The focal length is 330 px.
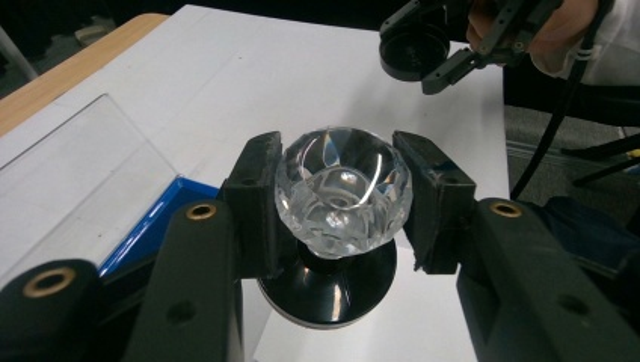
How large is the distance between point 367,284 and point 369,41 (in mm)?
431

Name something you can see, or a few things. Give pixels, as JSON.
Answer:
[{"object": "stamp", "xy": [343, 187]}]

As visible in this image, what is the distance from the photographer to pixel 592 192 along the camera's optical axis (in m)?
1.129

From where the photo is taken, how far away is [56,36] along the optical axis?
181.1 centimetres

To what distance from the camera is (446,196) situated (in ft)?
0.255

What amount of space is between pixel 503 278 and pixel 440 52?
0.757ft

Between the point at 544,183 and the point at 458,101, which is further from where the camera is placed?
the point at 544,183

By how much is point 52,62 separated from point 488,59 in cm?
220.4

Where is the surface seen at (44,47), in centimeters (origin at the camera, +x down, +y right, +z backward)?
(-72.1, -148.3, -174.9)

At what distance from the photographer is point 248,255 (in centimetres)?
8.3

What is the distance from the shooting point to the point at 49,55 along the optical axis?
1770 mm

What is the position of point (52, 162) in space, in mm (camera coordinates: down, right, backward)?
(-12, -170, -205)

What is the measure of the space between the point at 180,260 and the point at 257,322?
17.6 centimetres

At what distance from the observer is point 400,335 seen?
212 mm

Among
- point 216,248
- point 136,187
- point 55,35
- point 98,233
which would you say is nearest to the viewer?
point 216,248

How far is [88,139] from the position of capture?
223mm

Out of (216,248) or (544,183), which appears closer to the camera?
(216,248)

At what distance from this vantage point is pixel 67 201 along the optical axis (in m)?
0.219
